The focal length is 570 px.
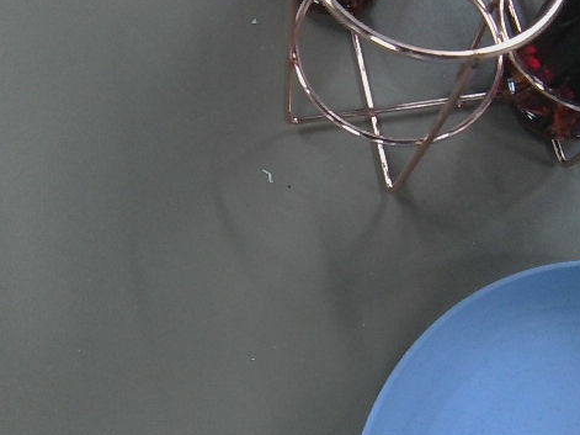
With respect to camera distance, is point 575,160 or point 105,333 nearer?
point 105,333

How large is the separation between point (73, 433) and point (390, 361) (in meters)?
0.142

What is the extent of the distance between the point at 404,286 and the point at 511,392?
6.6cm

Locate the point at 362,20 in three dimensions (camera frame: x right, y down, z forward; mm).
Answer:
(39, -105, 311)

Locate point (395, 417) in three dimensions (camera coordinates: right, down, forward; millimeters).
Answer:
(44, 82, 233)

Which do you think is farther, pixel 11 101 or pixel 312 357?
pixel 11 101

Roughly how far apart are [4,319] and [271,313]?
120mm

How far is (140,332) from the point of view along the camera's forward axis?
25.7 centimetres

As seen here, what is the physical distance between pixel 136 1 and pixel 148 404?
0.206m

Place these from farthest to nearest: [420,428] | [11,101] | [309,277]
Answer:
1. [11,101]
2. [309,277]
3. [420,428]

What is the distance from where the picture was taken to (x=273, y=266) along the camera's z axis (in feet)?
0.879

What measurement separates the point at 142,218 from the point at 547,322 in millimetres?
194

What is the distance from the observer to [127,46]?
0.300m

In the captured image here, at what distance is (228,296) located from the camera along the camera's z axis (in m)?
0.263

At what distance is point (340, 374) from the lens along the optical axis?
0.255m

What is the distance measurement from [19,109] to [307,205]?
0.493 ft

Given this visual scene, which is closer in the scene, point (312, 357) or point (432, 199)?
point (312, 357)

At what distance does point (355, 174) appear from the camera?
0.930ft

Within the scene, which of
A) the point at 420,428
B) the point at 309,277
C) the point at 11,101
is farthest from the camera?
the point at 11,101

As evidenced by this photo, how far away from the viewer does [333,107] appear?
11.58 inches

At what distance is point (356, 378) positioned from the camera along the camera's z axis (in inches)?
10.01

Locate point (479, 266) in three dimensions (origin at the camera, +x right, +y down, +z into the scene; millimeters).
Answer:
(91, 24, 272)

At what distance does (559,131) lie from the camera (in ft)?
0.907
